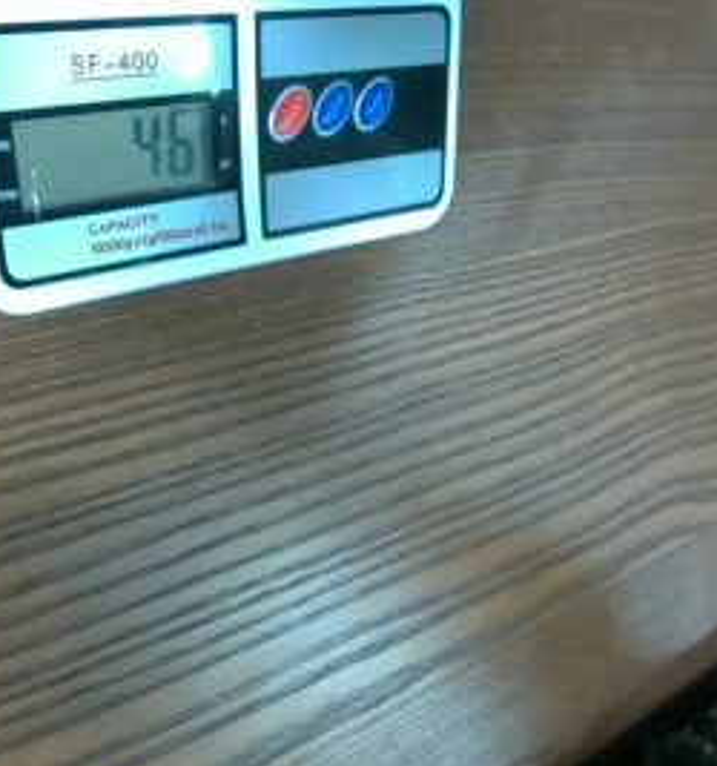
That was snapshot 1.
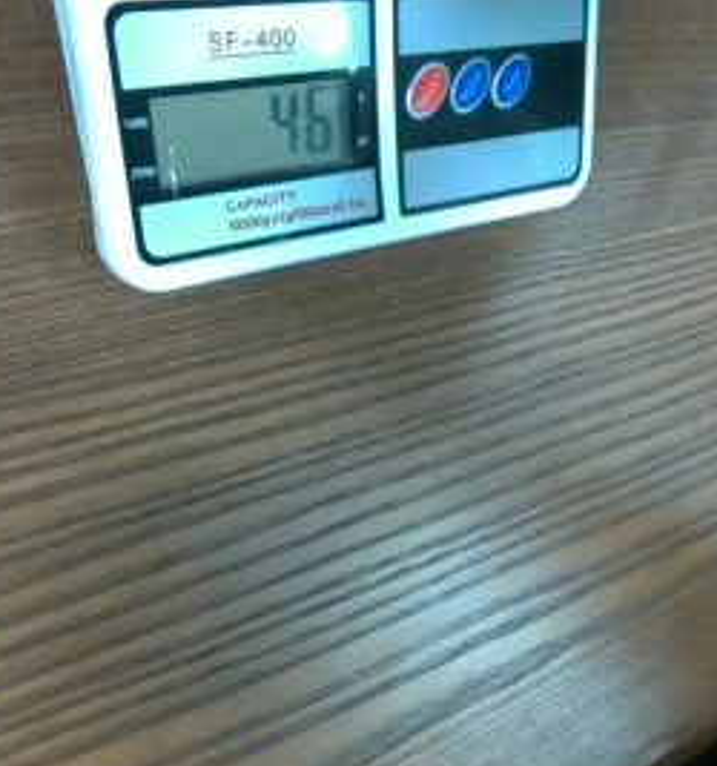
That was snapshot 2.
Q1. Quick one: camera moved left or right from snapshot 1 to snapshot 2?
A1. left

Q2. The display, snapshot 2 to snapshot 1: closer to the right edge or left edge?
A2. left edge

